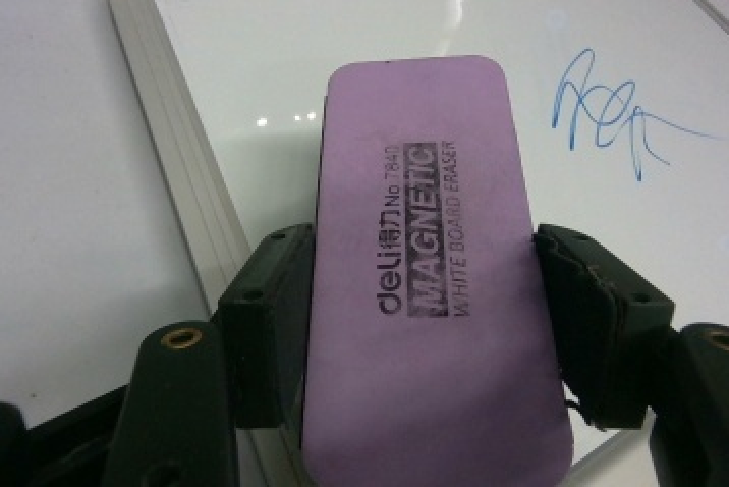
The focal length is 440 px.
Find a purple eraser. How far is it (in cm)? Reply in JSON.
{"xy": [434, 410], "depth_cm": 8.0}
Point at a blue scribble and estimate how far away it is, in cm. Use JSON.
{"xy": [622, 117], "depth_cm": 24.8}
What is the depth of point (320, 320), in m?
0.089
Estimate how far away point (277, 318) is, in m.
0.073
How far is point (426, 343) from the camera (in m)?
0.085
